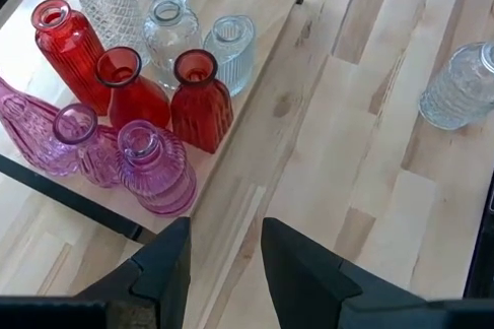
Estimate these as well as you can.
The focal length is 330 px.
If the image were flipped so that up becomes down, which side of the tall red ribbed vase at (69,44) would the ribbed pink vase at (156,172) be on, right or left? Answer: Right.
If someone said the tall red ribbed vase at (69,44) is to the right of the ribbed pink vase at (156,172) in this photo, would they be wrong? Answer: Yes.
Which word, left or right, makes 'the smaller pink vase at (78,131) is not to the ___ of the gripper' true from the camera's view? Answer: Right.
